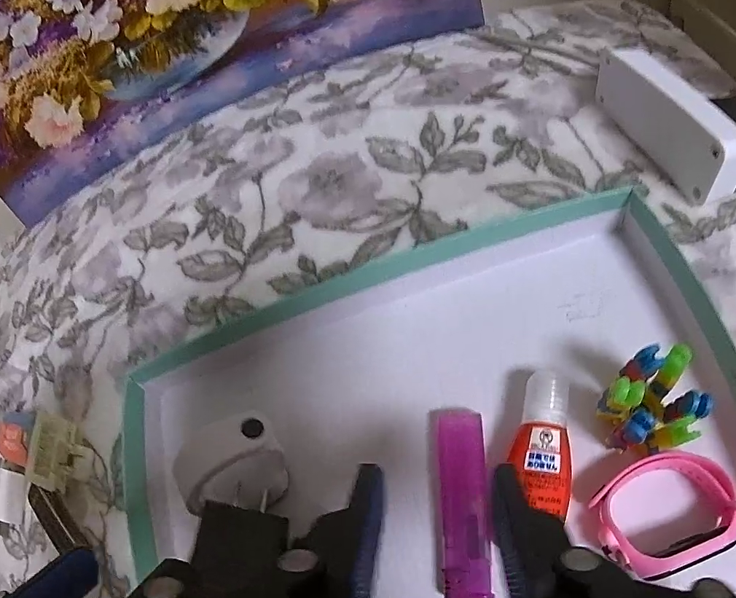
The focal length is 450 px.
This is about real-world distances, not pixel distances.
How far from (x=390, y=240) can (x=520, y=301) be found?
8.2 centimetres

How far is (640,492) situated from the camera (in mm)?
146

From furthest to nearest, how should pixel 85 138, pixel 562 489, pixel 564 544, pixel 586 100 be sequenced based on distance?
pixel 85 138 → pixel 586 100 → pixel 562 489 → pixel 564 544

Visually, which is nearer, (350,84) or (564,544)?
(564,544)

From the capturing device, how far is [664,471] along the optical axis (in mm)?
146

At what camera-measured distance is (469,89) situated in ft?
0.990

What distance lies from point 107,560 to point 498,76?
0.427 meters

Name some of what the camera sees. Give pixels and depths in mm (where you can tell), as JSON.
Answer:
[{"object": "orange glue bottle", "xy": [541, 448], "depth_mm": 152}, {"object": "white box", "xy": [668, 127], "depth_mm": 202}, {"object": "pink watch band", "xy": [668, 510]}, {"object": "purple lighter", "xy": [463, 502], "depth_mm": 160}]

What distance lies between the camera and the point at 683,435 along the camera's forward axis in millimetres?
123

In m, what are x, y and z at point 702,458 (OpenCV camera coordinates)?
(0.130, 0.059, 0.131)

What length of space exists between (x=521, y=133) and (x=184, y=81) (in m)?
0.315

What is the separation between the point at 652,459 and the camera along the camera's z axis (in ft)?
0.465

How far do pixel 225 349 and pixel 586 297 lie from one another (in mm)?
185

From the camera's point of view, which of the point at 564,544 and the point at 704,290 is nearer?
the point at 564,544

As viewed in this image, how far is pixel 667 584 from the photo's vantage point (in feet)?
0.403

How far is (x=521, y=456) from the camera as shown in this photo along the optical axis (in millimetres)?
154

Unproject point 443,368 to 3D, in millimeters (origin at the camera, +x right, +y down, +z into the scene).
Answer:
(34, 32, 201)

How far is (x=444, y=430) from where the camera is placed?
0.581 feet
